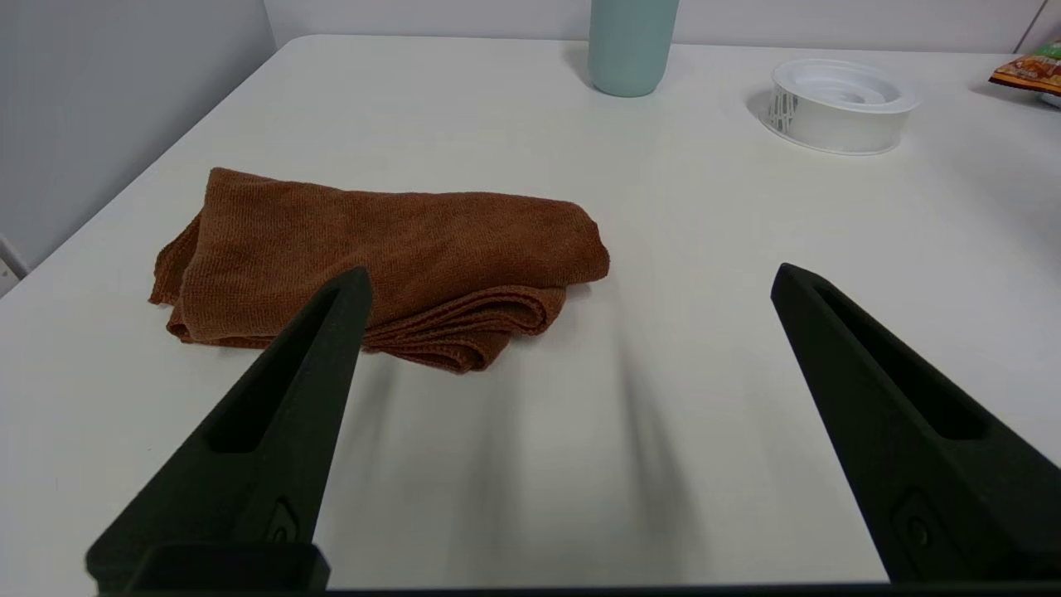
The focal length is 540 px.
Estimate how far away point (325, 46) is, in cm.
53.7
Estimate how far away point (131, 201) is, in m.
0.32
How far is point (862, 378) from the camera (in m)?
0.09
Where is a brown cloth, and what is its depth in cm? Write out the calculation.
Position in the image: (473, 258)
Opposite edges: (164, 248), (564, 292)
Apparent span = √((564 - 164)² + (292 - 248)²) = 402 px
Physical span ≈ 18.5 cm
Distance from the camera = focal length · physical span / apparent span = 540 · 18.5 / 402 = 24.9 cm
